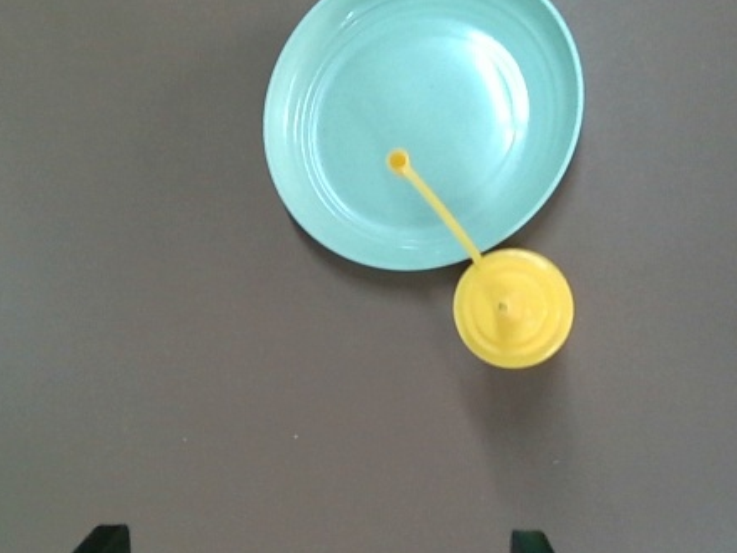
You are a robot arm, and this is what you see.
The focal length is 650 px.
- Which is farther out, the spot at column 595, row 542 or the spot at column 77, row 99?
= spot at column 77, row 99
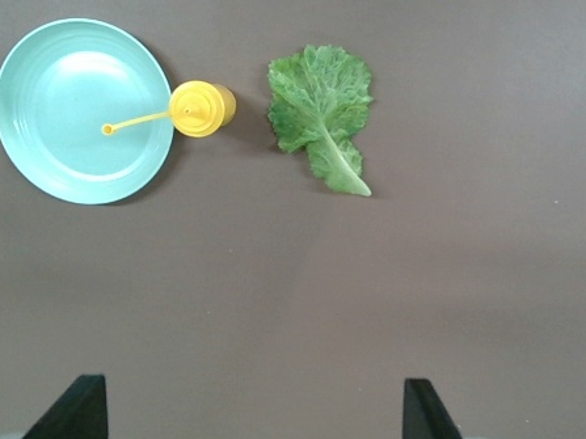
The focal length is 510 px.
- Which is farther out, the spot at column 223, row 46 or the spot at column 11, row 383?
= spot at column 11, row 383
